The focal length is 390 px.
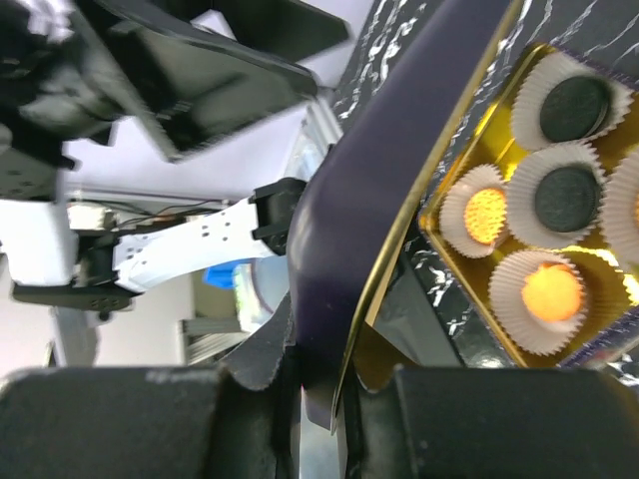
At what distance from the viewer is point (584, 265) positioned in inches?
10.21

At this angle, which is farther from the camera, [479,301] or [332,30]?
[479,301]

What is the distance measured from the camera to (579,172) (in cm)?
26.5

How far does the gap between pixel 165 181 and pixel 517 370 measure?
80.0cm

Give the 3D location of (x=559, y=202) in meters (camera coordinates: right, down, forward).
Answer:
(0.169, -0.030, 0.277)

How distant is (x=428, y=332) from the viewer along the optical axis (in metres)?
0.415

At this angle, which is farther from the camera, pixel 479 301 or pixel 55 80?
pixel 479 301

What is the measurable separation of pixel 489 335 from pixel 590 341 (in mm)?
125

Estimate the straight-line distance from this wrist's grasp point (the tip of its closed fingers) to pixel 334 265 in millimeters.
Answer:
80

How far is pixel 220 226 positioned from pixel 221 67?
29.1 cm

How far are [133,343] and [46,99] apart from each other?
91.41 inches

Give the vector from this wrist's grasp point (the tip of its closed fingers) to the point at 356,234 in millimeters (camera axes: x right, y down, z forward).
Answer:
(8, -21, -81)

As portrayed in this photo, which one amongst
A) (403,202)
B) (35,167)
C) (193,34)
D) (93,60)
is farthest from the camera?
(35,167)

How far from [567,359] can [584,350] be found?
0.015 meters

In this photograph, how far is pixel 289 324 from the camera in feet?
0.335

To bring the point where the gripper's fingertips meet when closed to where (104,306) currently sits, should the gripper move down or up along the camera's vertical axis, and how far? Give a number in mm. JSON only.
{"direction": "down", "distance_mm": 61}

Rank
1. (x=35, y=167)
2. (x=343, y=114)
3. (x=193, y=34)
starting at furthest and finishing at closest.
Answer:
(x=343, y=114), (x=35, y=167), (x=193, y=34)

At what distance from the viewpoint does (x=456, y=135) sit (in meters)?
0.393

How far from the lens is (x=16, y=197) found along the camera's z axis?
303 mm

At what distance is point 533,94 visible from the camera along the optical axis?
0.291 m

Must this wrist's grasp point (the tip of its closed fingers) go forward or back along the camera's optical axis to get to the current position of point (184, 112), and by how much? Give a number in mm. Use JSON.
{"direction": "forward", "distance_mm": 46}

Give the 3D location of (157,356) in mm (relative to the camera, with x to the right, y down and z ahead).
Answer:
(-980, 666, 2291)

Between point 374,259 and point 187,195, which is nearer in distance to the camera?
point 374,259

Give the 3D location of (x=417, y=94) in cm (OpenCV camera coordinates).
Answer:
(1.7, -2.6, 6.9)

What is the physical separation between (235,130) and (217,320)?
2.468 m

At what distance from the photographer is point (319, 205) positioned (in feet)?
0.227

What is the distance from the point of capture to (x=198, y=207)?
2.602ft
